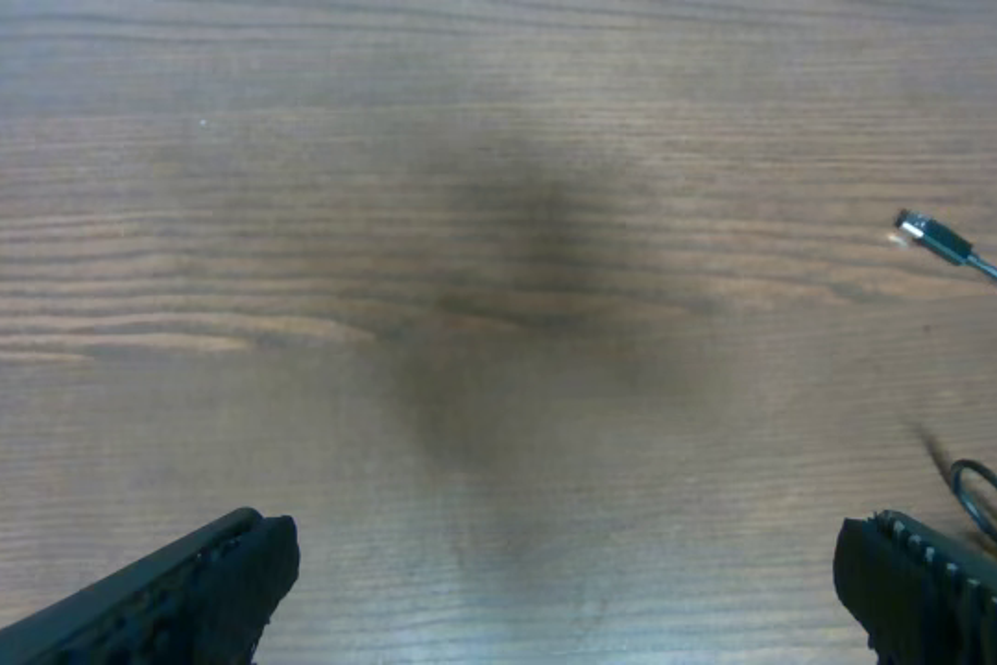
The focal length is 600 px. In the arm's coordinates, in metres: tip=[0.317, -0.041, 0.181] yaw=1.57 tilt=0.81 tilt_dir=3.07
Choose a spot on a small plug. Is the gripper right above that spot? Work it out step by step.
Small plug: pixel (918, 224)
Going straight down, the gripper lands at: (537, 549)
Gap right in the picture ≈ 0.206 m
Gap up in the picture ≈ 0.171 m
Picture right, in the arm's axes = (cos(yaw), sin(yaw)) = (cos(1.57), sin(1.57)) = (0.001, 1.000)
Picture up, in the arm's axes = (-sin(yaw), cos(yaw)) = (-1.000, 0.001)
Move = gap right × picture right + gap up × picture up = 0.206 × (0.001, 1.000) + 0.171 × (-1.000, 0.001) = (-0.171, 0.206) m
Target = tip + move = (0.317, -0.041) + (-0.171, 0.206) = (0.146, 0.165) m
Length of the move = √((-0.171)² + 0.206²) = 0.268 m
Lined up (within 0.02 m)? 0.268 ≥ 0.02, so no
